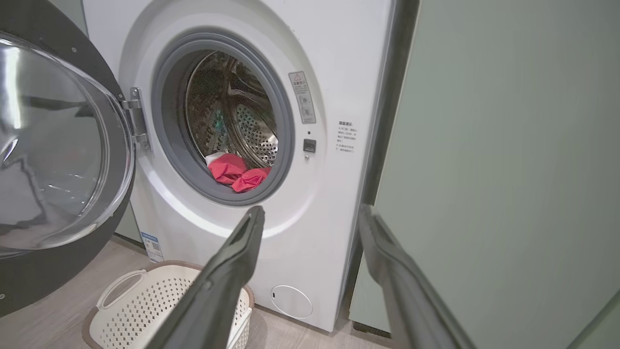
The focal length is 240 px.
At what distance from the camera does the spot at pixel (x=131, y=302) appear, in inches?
about 21.9 in
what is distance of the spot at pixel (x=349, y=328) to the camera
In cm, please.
about 65.8 cm
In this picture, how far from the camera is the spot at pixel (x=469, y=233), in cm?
about 40.4 cm
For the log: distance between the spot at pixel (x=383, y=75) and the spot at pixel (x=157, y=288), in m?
about 0.710 m
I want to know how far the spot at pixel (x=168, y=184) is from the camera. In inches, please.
about 23.9 in
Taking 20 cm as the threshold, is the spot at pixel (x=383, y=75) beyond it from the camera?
yes
